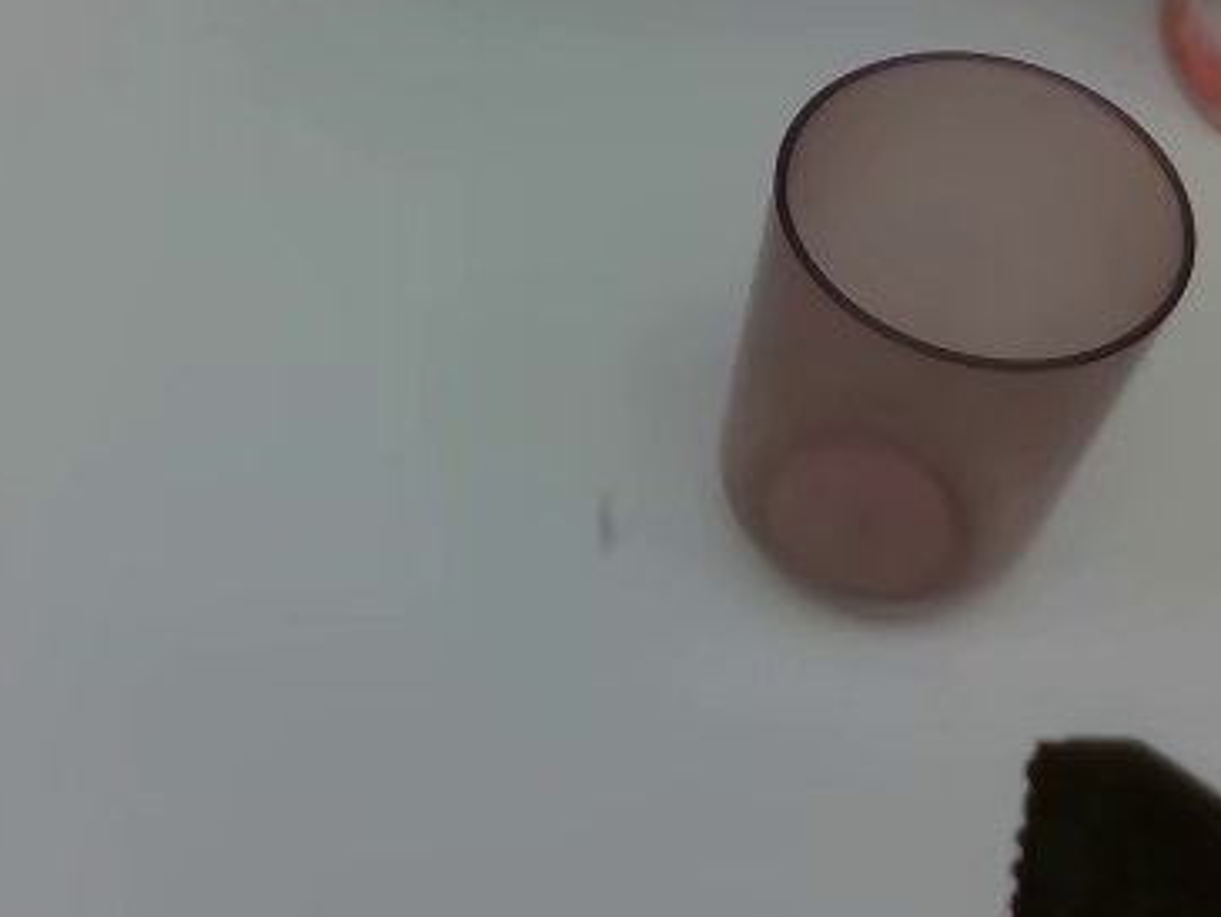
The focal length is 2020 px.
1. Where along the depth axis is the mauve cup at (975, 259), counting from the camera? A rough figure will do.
38 cm
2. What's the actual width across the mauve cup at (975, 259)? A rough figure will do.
7 cm
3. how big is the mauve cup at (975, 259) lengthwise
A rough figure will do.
11 cm
